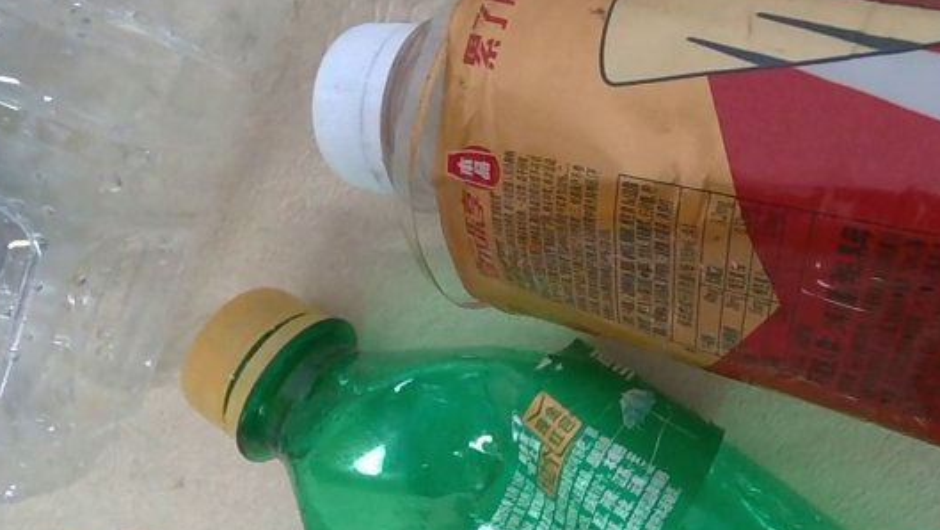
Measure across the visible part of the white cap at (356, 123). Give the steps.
Actual span: about 2.7 cm
Opposite edges: (347, 182), (372, 24)
Span in pixels = sqrt((372 - 347)^2 + (182 - 24)^2) = 160 px
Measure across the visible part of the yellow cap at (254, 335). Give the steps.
Actual span: about 2.7 cm
Opposite edges: (197, 409), (287, 294)
Span in pixels = sqrt((287 - 197)^2 + (409 - 294)^2) = 146 px
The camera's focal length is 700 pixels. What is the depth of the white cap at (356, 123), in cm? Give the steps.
Distance from the camera = focal length * actual span / span in pixels = 700 * 2.7 / 160 = 11.8 cm
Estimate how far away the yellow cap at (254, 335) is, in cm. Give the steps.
Distance from the camera = focal length * actual span / span in pixels = 700 * 2.7 / 146 = 12.9 cm
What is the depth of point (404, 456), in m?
0.121
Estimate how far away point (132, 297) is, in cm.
16.8
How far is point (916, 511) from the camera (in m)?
0.129
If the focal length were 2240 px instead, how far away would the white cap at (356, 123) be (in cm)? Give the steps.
Distance from the camera = focal length * actual span / span in pixels = 2240 * 2.7 / 160 = 37.8 cm
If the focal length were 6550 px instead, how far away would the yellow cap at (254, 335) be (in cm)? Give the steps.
Distance from the camera = focal length * actual span / span in pixels = 6550 * 2.7 / 146 = 121.1 cm
